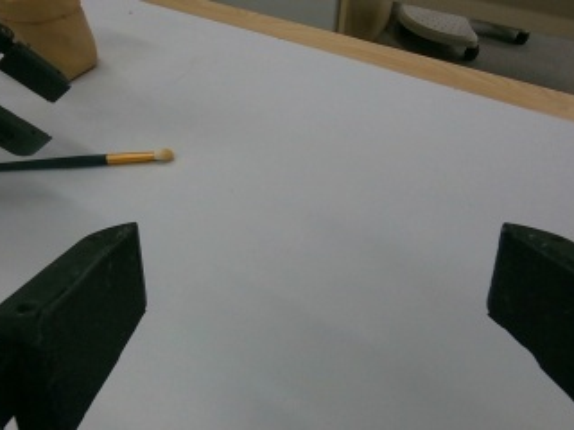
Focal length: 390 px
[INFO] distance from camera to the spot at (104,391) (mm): 182
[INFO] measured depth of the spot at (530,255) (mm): 85
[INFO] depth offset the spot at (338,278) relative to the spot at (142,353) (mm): 33
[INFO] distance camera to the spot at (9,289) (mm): 217
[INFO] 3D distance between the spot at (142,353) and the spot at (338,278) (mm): 113
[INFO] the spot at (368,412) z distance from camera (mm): 179
